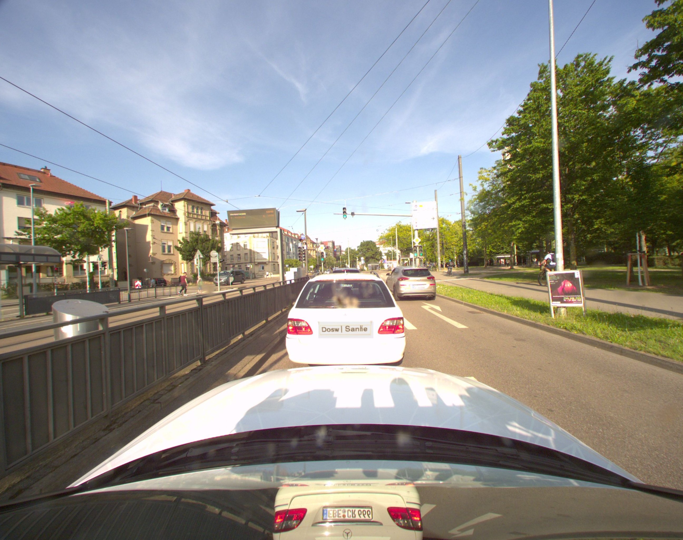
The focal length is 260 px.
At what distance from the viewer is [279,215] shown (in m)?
9.01

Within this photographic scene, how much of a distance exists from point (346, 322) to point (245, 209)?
6553 millimetres

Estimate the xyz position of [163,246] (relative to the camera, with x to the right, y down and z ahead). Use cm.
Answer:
(-3605, -428, 5030)

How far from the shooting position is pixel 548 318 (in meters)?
6.47

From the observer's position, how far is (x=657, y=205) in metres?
10.4

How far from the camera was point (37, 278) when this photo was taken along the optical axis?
106 ft

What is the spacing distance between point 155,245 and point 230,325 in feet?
167

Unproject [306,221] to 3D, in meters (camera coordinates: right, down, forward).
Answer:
(-2.20, -2.57, 14.14)

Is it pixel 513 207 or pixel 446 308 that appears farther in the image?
pixel 513 207

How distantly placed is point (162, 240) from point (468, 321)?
53.1m

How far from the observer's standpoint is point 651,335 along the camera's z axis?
4.66 meters

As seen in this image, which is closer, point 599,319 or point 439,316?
point 599,319

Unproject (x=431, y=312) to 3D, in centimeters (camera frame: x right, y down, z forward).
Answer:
(293, 149, 881)

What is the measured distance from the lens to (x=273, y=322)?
21.5 feet

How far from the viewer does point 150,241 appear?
1725 inches

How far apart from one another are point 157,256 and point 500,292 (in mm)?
51952

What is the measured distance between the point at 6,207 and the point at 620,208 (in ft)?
182

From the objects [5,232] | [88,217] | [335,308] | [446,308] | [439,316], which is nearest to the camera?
[335,308]

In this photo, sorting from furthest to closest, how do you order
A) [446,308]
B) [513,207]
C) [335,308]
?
[513,207] → [446,308] → [335,308]

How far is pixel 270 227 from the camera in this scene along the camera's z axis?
8758 mm

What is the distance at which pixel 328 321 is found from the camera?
11.3 ft

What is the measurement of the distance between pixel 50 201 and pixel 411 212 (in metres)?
46.0

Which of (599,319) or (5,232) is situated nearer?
(599,319)
